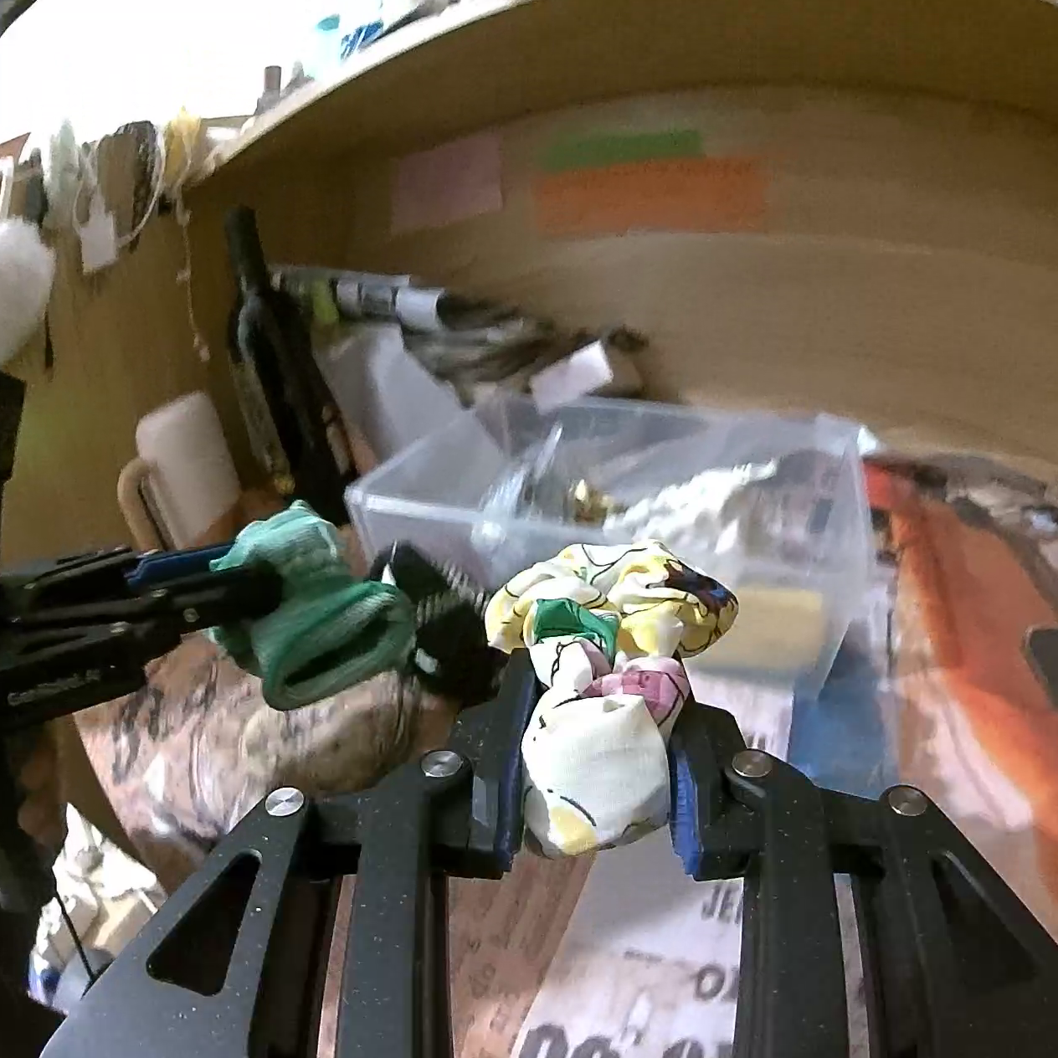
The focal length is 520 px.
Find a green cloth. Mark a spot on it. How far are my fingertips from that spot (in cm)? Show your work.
Where the fingertips would meet: at (595, 683), depth ≈ 12.9 cm
Green cloth: at (555, 615), depth ≈ 11.1 cm
Forward = object depth − fingertip depth = 11.1 − 12.9 = -1.8 cm
Right of the fingertips ≈ -0.9 cm
Down from the fingertips ≈ -2.0 cm
Total distance = √(forward² + right² + down²) = √((-1.8)² + (-0.9)² + (-2.0)²) = 2.8 cm
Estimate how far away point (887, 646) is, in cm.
23.7
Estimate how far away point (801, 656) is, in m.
0.206
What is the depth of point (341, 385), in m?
0.367
